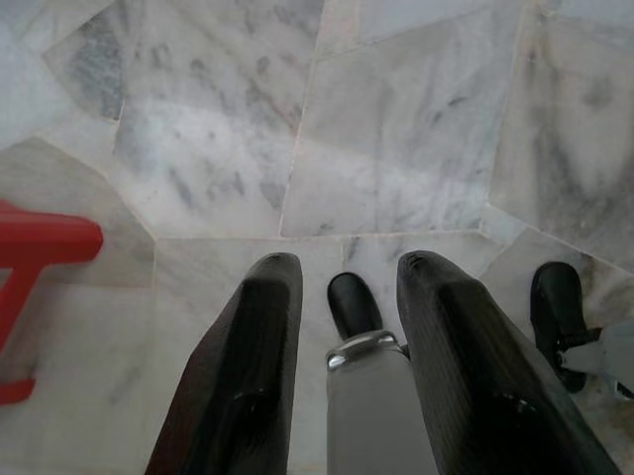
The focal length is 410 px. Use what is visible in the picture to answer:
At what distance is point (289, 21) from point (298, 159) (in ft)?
0.788

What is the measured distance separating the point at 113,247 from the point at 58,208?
4.97 inches

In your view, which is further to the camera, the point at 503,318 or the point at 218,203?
the point at 218,203

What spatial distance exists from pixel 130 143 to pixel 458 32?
1.947 feet

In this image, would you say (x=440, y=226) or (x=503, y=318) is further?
(x=440, y=226)

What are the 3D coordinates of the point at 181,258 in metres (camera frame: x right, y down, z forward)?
(-0.241, 0.037, 0.698)

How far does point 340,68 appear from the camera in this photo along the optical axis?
671 mm

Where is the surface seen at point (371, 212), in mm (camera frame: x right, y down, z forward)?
(85, -42, 660)

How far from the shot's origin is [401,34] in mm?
665

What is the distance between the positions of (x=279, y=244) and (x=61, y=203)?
409 mm

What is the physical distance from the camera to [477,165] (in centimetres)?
64.8

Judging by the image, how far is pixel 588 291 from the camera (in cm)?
63.2

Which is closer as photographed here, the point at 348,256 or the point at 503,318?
the point at 503,318

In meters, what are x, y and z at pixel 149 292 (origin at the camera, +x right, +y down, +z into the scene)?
(-0.301, 0.096, 0.704)

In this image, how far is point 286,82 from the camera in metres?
0.678

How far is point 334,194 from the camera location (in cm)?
66.6

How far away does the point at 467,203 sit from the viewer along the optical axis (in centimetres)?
64.8

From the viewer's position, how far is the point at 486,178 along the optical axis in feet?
2.122

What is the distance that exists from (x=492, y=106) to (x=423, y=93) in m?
0.113

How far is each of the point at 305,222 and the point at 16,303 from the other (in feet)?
1.561

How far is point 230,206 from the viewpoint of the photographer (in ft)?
2.262
